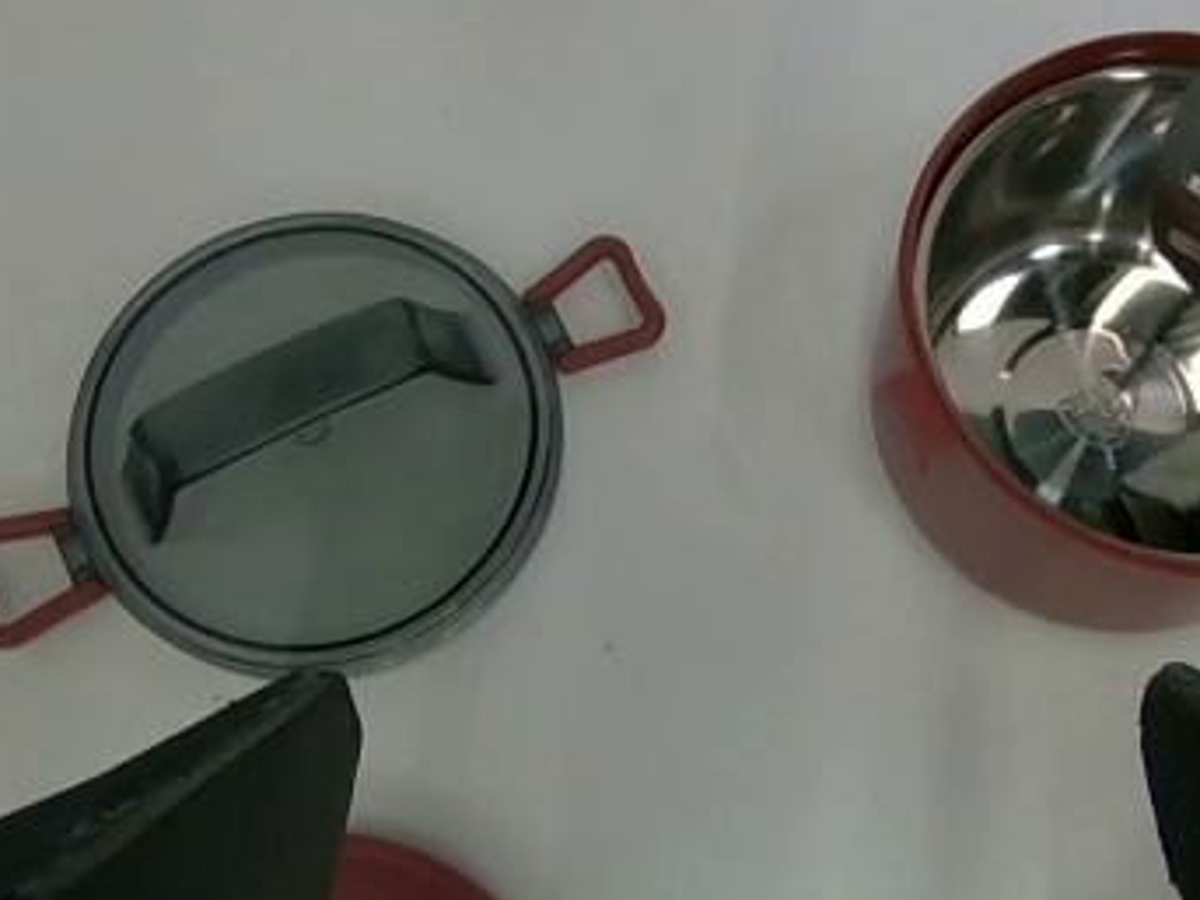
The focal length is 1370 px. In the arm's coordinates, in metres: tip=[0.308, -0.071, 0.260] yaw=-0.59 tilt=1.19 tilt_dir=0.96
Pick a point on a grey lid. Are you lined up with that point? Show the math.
Grey lid: at (316, 418)
Where the gripper would land if lowered straight down: (703, 873)
Gap right in the picture ≈ -0.108 m
Gap up in the picture ≈ 0.116 m
Picture right, in the arm's axes = (cos(yaw), sin(yaw)) = (cos(-0.59), sin(-0.59)) = (0.831, -0.556)
Picture up, in the arm's axes = (-sin(yaw), cos(yaw)) = (0.556, 0.831)
Move = gap right × picture right + gap up × picture up = -0.108 × (0.831, -0.556) + 0.116 × (0.556, 0.831) = (-0.025, 0.156) m
Target = tip + move = (0.308, -0.071) + (-0.025, 0.156) = (0.283, 0.085) m
Distance to move = √((-0.025)² + 0.156²) = 0.158 m
Lined up (within 0.02 m)? 0.158 ≥ 0.02, so no
